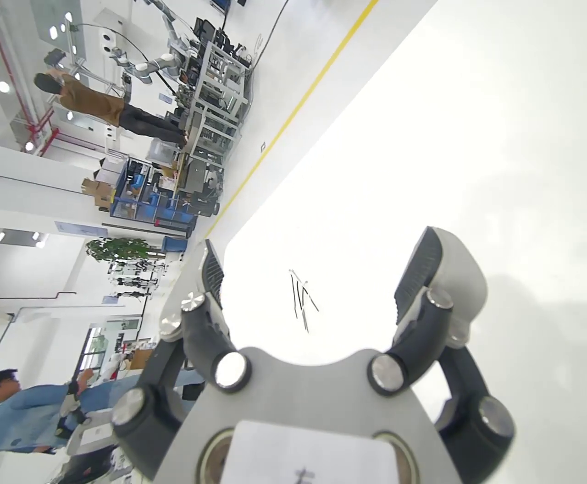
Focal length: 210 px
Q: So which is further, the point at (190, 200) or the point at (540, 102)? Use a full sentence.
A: Of the point at (190, 200) and the point at (540, 102), the more remote from the camera is the point at (190, 200).
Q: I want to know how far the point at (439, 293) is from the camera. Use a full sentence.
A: From the viewpoint of this photo, the point at (439, 293) is 0.07 m away.
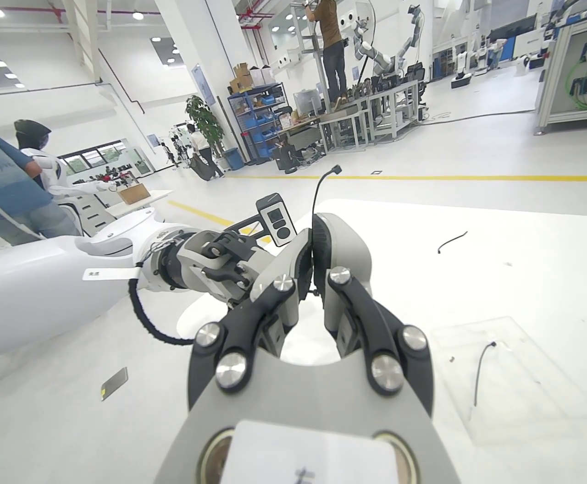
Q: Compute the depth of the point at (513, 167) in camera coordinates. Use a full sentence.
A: The z-distance from the camera to the point at (513, 167) is 1.90 m.
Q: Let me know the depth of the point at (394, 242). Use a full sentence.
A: The distance from the camera to the point at (394, 242) is 0.47 m.
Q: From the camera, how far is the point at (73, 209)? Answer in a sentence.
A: The camera's distance to the point at (73, 209) comes out to 1.95 m.
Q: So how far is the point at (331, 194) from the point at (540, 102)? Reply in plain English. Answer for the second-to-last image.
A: Straight-line distance, the point at (331, 194) to the point at (540, 102): 0.28 m.
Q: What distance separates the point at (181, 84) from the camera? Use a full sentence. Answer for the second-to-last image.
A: Along the camera's viewing axis, the point at (181, 84) is 3.32 m out.
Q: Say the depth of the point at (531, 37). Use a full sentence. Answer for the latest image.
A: Looking through the camera, the point at (531, 37) is about 4.22 m away.
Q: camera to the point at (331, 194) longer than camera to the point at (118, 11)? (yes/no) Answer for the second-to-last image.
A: no
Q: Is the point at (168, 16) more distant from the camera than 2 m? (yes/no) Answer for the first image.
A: yes
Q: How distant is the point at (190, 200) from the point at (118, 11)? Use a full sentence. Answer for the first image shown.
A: Measured point to point, the point at (118, 11) and the point at (190, 200) are 3.67 m apart.
